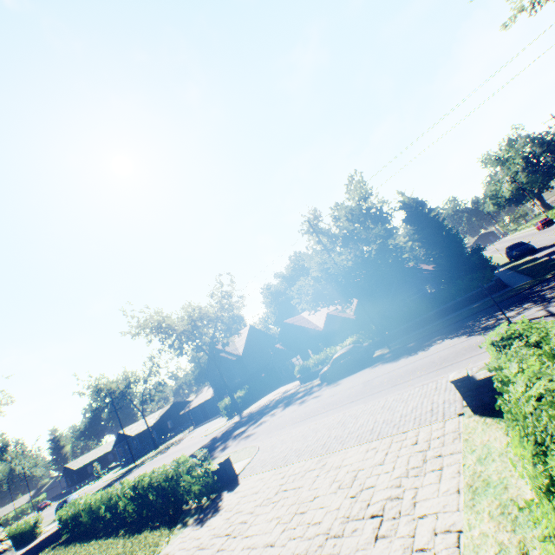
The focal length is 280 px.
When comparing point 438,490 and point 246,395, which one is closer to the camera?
point 438,490

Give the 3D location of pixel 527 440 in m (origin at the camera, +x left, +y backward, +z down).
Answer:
(-2.75, -3.04, 1.78)

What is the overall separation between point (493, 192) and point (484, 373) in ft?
293

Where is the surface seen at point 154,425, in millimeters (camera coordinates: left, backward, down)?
(27568, -62344, 33218)

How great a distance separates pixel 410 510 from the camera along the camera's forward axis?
17.2 ft

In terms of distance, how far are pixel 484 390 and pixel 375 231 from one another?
19.3 meters

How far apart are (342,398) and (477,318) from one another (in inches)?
354

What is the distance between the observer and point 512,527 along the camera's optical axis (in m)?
3.95

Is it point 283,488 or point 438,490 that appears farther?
point 283,488

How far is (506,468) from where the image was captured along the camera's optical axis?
195 inches

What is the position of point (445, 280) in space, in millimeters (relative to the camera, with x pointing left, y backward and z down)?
(-13511, -22344, 244)

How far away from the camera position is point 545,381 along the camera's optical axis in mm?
3562

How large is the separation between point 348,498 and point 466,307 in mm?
18333

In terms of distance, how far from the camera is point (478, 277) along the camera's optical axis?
20.1 metres

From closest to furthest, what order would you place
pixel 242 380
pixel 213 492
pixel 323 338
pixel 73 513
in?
pixel 213 492, pixel 73 513, pixel 323 338, pixel 242 380

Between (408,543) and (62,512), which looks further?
(62,512)

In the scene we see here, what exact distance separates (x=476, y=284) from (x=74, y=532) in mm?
34382

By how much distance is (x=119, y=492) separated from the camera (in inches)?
591

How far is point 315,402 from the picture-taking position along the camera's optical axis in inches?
704

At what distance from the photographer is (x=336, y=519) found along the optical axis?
20.1ft

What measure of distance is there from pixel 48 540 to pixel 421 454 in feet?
94.9

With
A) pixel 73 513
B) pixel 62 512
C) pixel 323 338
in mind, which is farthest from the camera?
pixel 323 338

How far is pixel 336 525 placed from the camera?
19.6 feet
